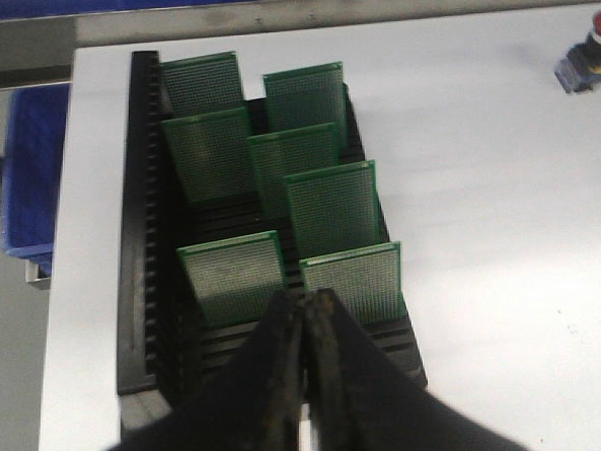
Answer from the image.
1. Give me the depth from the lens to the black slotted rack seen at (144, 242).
about 30 centimetres
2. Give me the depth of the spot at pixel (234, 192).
about 39 centimetres
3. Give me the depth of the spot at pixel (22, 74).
about 54 centimetres
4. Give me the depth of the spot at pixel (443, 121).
about 47 centimetres
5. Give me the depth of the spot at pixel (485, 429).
about 6 centimetres
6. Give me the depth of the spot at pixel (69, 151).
about 44 centimetres
